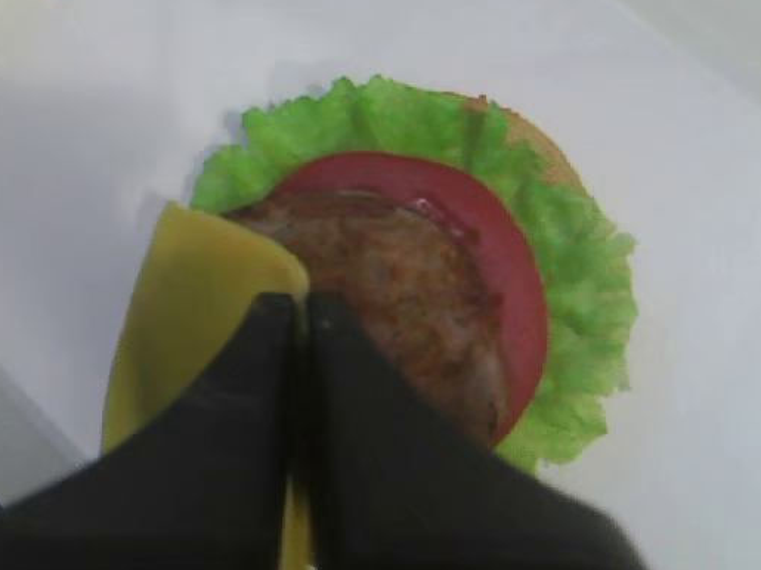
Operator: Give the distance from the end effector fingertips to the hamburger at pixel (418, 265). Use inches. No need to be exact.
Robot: About 2 in.
